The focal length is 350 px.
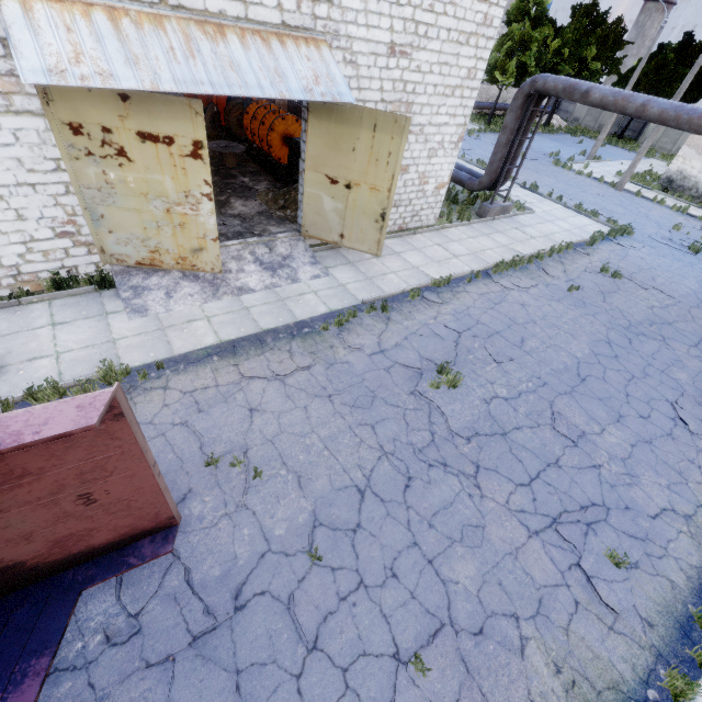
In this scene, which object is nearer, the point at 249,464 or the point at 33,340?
the point at 249,464

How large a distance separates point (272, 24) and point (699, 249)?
20.7 metres

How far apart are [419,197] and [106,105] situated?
1009 cm

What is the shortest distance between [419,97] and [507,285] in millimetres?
6545

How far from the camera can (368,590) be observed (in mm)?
4969

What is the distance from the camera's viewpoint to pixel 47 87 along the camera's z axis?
6.46m

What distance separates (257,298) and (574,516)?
8434 millimetres

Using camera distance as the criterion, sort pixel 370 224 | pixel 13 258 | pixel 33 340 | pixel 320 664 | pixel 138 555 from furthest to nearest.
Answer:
pixel 370 224
pixel 13 258
pixel 33 340
pixel 138 555
pixel 320 664

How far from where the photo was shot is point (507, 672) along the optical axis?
449 centimetres

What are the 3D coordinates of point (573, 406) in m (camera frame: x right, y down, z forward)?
(5.21, 1.30, 8.23)

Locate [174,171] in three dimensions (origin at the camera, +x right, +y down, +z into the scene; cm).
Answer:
(-380, -387, 757)

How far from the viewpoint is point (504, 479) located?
6.56 meters

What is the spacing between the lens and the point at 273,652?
4.35 meters

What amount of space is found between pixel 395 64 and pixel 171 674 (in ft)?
44.1

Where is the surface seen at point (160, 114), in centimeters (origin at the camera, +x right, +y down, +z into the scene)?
(-372, -462, 686)

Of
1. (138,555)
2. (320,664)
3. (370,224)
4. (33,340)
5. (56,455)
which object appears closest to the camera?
(56,455)

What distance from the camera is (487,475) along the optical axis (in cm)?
658

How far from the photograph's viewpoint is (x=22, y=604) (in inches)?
167

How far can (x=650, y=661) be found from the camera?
15.9ft

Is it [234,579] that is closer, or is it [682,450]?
[234,579]

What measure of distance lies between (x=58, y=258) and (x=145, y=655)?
8396mm

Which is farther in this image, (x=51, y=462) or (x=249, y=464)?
(x=249, y=464)

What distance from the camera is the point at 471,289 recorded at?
1148 centimetres
